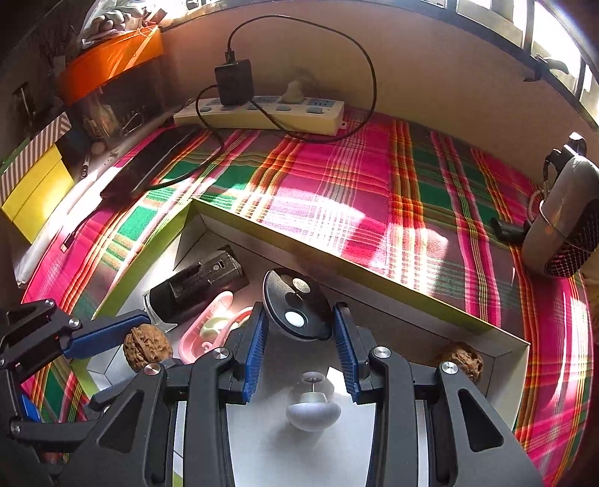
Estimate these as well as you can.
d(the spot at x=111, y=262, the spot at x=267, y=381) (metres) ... 0.172
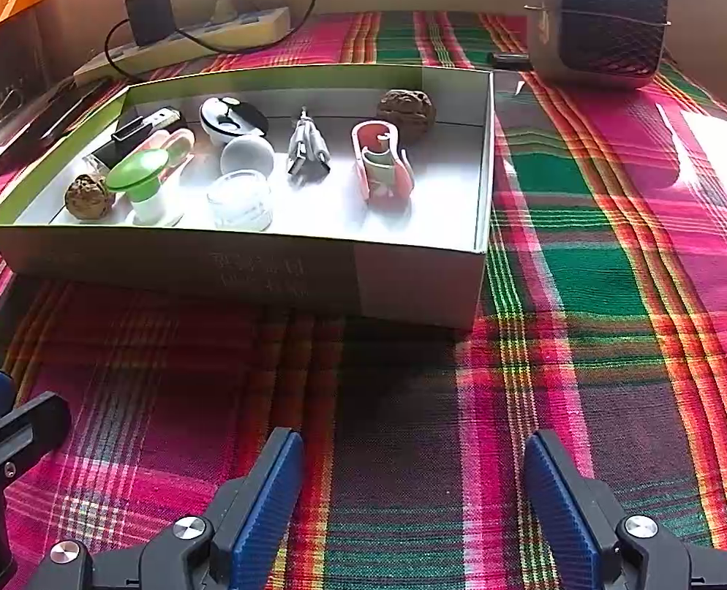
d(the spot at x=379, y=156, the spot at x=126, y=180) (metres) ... 0.115
